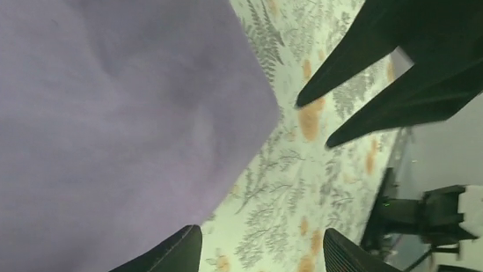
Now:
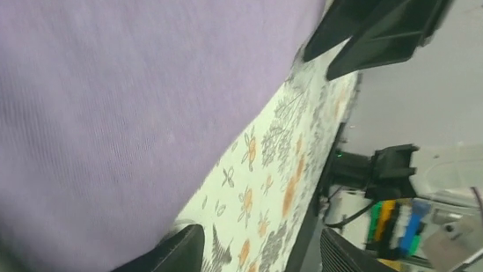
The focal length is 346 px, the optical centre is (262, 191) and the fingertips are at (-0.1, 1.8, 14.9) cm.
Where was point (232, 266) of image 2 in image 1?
out of view
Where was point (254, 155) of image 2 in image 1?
[228, 267]
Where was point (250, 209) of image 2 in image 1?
out of view
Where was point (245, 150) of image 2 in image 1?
[212, 269]
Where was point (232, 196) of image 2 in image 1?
out of view
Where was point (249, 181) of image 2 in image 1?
out of view
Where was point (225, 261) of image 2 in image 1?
out of view
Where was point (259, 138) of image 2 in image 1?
[231, 252]
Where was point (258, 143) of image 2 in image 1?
[230, 256]
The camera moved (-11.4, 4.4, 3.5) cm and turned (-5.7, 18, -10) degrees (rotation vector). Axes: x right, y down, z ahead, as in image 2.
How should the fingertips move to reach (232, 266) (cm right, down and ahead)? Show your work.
In image 1: out of view, so can't triangulate
Estimated depth ≈ 23.0 cm
Right of the camera = (x - centre x) · depth / focal length = (232 - 262) · 23.0 / 346 = -2.0 cm
Down from the camera = (y - centre y) · depth / focal length = (266 - 191) · 23.0 / 346 = 5.0 cm
Offset = (right, down, depth) - fingertips = (-2.0, 5.0, 23.0) - (-0.1, 1.8, 14.9) = (-1.9, 3.2, 8.1) cm
If I closed now, would that point be between the fingertips? no
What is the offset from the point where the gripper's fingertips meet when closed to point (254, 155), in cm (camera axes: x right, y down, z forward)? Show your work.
In image 1: (228, 267)
Lens distortion: small
Without the rotation = (228, 267) rotated by (5.7, -18, 10) degrees = (102, 219)
Disparity in x = 102 - 254 = -152 px
Pixels from centre = 102 - 262 = -160 px
Depth = (focal length · move right - pixels from centre · move ahead) / disparity = (346 · (-11.4) - (-160) · 3.5) / (-152) = (-3944.4 - (-560)) / (-152) = -3384.4 / (-152) = 22.3 cm
Right of the camera = (x - centre x) · depth / focal length = (254 - 262) · 22.3 / 346 = -0.5 cm
Down from the camera = (y - centre y) · depth / focal length = (155 - 191) · 22.3 / 346 = -2.3 cm
Offset = (right, down, depth) - fingertips = (-0.5, -2.3, 22.3) - (-0.1, 1.8, 14.9) = (-0.4, -4.1, 7.4) cm
If I closed now, would that point be between the fingertips? no
